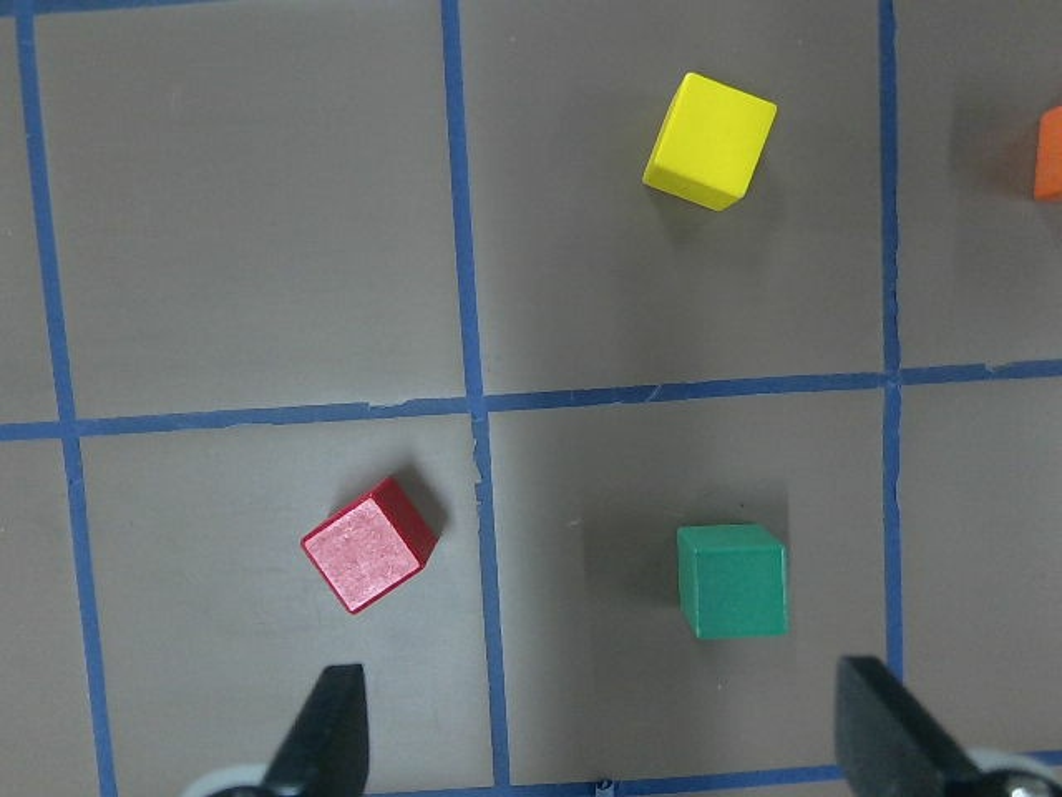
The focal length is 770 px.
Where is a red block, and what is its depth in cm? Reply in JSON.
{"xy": [377, 540], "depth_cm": 40.4}
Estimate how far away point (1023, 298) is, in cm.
44.2
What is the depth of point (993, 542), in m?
0.454
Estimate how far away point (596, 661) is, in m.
0.461
